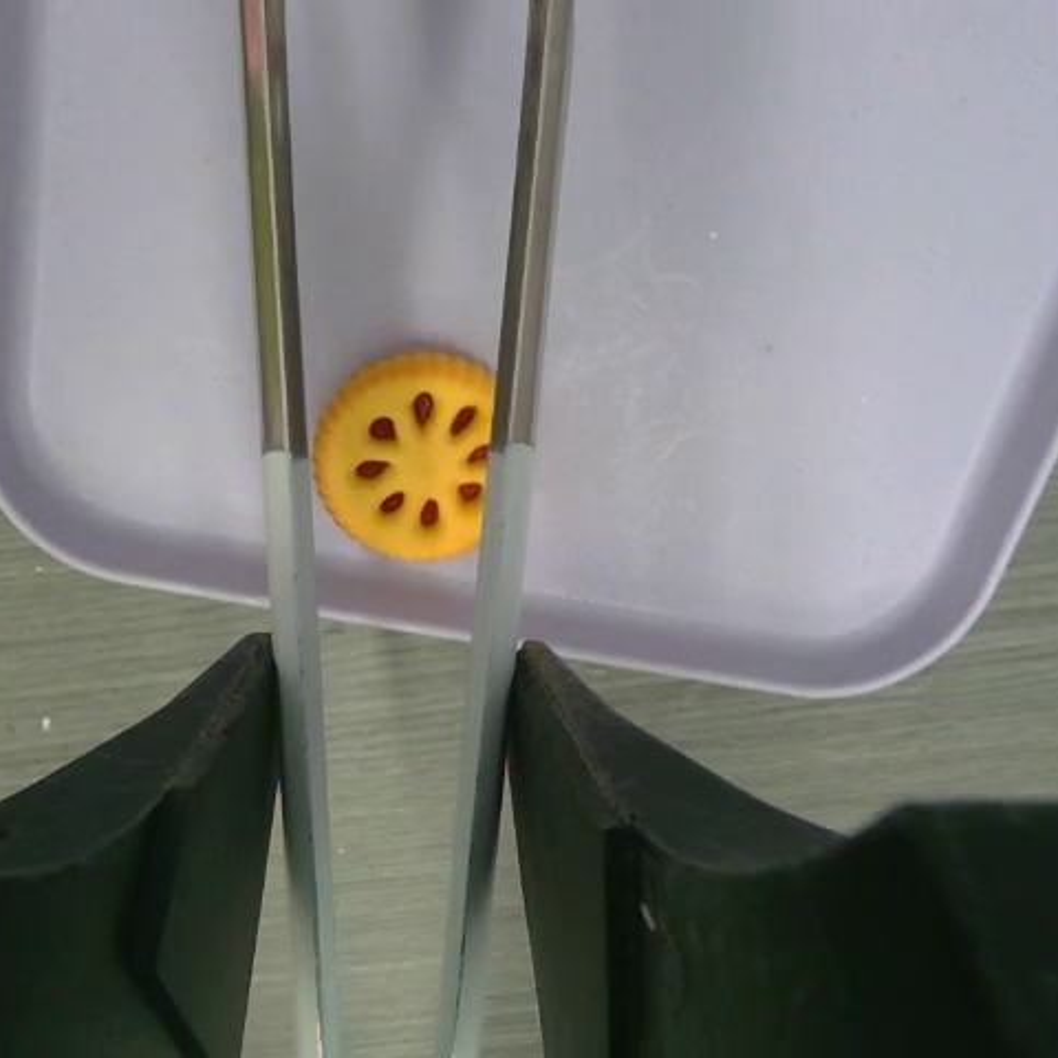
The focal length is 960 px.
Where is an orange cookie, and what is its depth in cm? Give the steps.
Pixel: (404, 430)
Endpoints: (390, 555), (411, 354)
Size in the image = √((411 - 390)² + (555 - 354)²) = 202 px
True size ≈ 4.3 cm
Distance from the camera = focal length × true size / size in the image = 960 × 4.3 / 202 = 20.4 cm
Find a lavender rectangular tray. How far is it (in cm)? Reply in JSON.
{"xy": [878, 177], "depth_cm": 18.6}
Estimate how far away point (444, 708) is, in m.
0.235
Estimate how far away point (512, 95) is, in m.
0.179
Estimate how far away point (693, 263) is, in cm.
19.2
